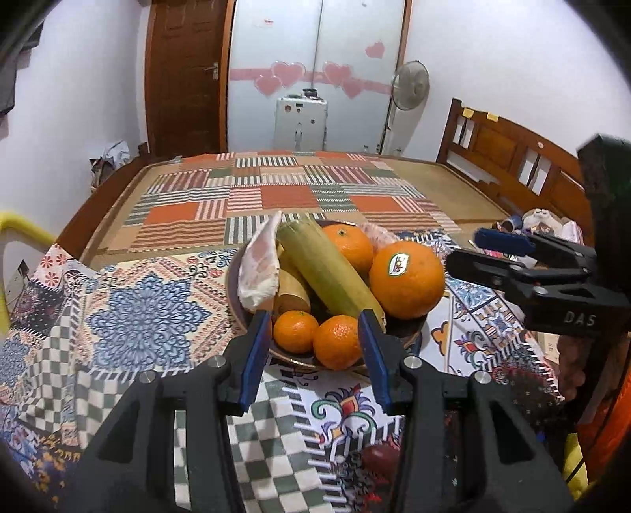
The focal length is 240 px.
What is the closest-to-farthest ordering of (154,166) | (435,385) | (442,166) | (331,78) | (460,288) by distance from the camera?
(435,385), (460,288), (154,166), (442,166), (331,78)

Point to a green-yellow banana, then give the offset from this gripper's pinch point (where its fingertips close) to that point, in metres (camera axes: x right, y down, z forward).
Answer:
(331, 272), offset (0.012, -0.021, 0.046)

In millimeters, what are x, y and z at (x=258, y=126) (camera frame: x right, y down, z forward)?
(-485, -1070, 1795)

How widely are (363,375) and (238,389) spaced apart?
0.14 m

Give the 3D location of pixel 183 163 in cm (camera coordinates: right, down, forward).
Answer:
(-65.8, -45.1, 100.9)

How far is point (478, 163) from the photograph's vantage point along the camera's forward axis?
3.894 ft

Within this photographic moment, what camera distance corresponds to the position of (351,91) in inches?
69.29

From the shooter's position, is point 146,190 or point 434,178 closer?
point 146,190

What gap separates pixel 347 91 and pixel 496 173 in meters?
1.40

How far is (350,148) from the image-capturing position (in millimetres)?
2110

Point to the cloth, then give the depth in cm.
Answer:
[138,316], 19.0 cm

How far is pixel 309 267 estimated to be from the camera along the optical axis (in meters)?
0.18

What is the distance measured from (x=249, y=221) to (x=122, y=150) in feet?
4.87

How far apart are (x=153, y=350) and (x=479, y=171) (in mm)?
1676

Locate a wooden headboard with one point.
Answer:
(513, 150)

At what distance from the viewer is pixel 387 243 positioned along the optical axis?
0.25 m

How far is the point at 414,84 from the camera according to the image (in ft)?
4.40

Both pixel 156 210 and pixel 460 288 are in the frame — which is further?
pixel 156 210

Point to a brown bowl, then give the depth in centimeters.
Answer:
(410,332), 18.2 centimeters

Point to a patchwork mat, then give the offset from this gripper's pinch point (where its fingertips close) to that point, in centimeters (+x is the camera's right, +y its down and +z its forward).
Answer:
(276, 197), offset (-13.1, -22.2, 65.3)

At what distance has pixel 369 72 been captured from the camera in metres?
1.66

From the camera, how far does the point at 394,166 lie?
4.053 feet
